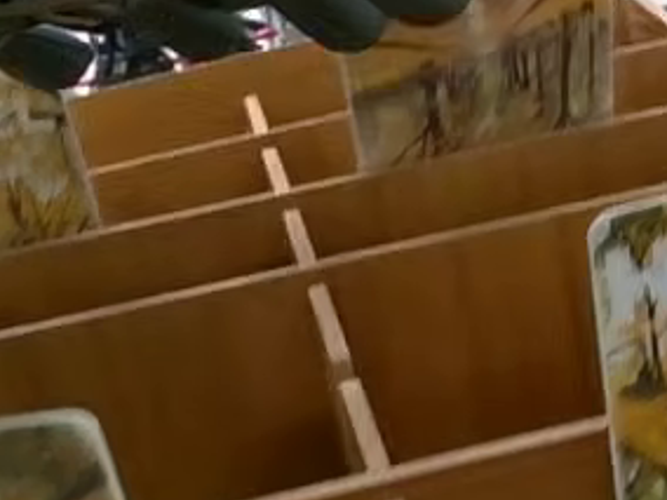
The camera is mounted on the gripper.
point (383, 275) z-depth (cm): 19.2
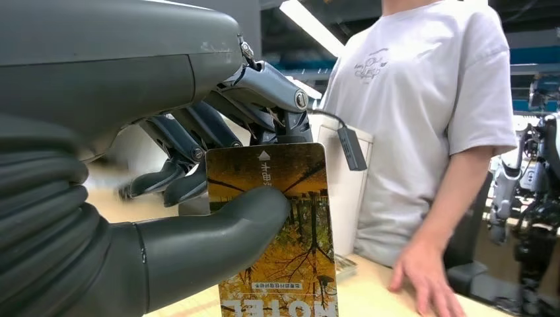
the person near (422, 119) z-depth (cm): 54.7
